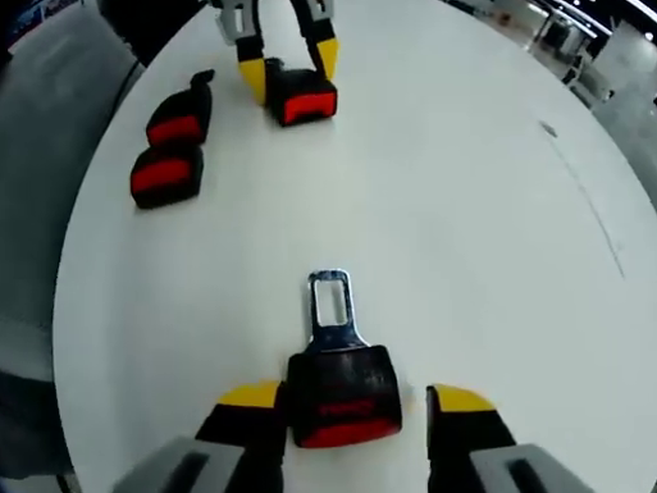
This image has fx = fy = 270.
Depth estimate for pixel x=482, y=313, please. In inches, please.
6.1in.
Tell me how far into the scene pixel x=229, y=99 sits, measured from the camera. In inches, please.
9.1in.
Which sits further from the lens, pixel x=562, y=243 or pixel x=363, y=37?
Pixel x=363, y=37.
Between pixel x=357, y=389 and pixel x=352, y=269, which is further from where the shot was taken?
Pixel x=352, y=269.
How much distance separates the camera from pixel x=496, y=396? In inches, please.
5.1in.
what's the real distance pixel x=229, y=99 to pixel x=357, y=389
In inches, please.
10.6in.
